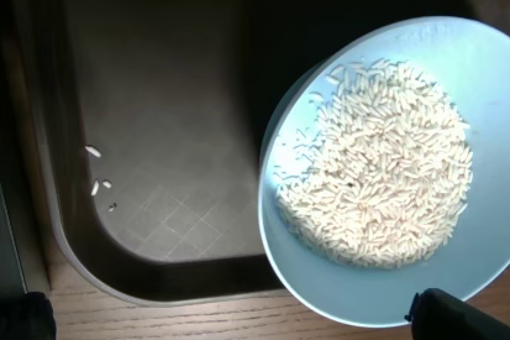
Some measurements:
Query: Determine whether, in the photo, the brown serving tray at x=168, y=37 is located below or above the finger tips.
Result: above
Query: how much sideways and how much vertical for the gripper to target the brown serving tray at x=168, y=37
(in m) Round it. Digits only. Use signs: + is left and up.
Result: (0.02, 0.05)
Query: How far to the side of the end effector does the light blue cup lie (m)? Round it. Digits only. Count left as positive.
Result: -0.10
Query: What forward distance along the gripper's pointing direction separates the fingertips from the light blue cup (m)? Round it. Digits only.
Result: 0.08
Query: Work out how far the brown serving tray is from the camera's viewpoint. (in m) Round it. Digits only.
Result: 0.16
